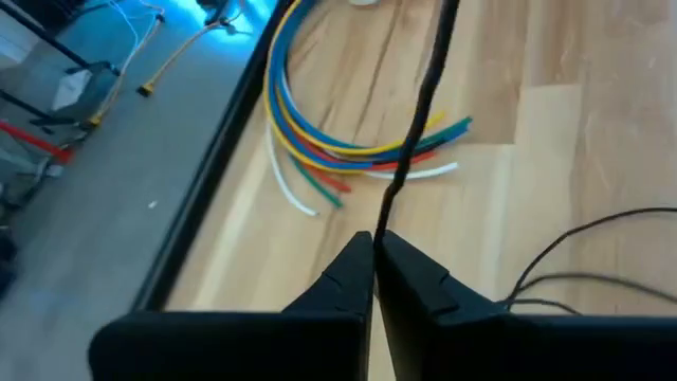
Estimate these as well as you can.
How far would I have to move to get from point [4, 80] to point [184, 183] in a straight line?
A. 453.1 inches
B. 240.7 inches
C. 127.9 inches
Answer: C
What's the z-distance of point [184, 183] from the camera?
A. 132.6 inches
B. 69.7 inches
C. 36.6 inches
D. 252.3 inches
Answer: B
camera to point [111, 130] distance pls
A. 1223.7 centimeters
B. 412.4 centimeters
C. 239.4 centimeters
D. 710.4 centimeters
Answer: C
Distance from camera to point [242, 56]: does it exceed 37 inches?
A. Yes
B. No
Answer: A
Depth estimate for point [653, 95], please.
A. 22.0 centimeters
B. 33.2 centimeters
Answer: A
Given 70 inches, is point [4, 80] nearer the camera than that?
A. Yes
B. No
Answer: B
